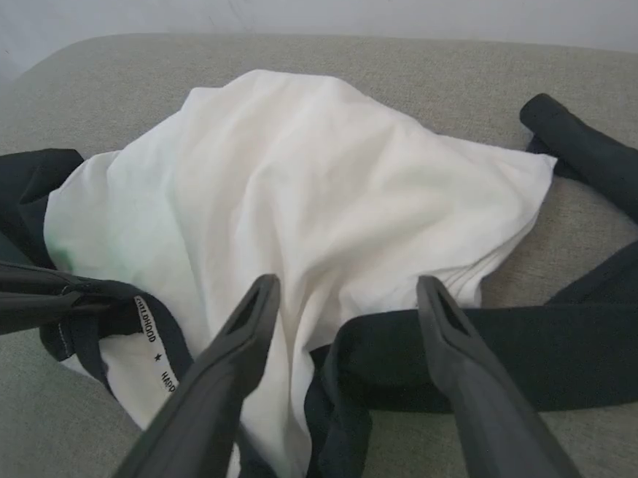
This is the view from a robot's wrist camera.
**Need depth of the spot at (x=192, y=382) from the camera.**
Its depth is about 0.073 metres.

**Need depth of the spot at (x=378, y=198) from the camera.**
Its depth is about 0.179 metres.

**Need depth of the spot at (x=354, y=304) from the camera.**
Its depth is about 0.179 metres.

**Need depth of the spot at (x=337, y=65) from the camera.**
Its depth is about 0.338 metres.

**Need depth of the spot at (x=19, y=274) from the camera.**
Its depth is about 0.189 metres.

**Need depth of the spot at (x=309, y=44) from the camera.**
Its depth is about 0.388 metres.

